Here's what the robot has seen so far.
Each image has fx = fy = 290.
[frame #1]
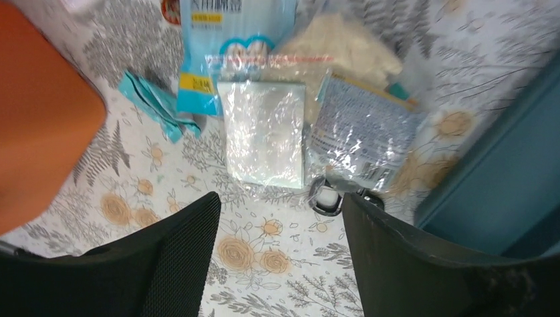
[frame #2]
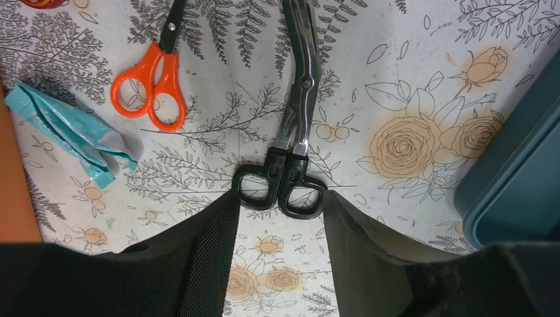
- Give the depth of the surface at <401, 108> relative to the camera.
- It's roughly 15.8 cm from the lens.
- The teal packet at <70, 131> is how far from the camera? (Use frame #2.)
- 17.3 cm from the camera.
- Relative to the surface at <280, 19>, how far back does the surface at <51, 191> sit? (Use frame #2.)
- The surface at <51, 191> is 6.7 cm farther back.
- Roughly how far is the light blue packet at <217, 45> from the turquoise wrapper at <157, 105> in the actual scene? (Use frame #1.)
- Roughly 8.0 cm in a straight line.
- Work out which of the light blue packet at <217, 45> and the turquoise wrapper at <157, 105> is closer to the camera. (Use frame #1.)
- Closer: the light blue packet
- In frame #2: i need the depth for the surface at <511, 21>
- The camera is 13.4 cm from the surface at <511, 21>.
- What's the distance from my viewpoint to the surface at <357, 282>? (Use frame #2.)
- About 8.3 cm from the camera.
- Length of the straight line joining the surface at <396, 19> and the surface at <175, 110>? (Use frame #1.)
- ~18.6 cm
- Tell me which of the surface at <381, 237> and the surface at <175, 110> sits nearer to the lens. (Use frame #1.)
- The nearer one is the surface at <381, 237>.
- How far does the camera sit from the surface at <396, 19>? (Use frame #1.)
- About 19.2 cm from the camera.
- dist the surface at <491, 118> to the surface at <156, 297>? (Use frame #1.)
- Roughly 22.3 cm.
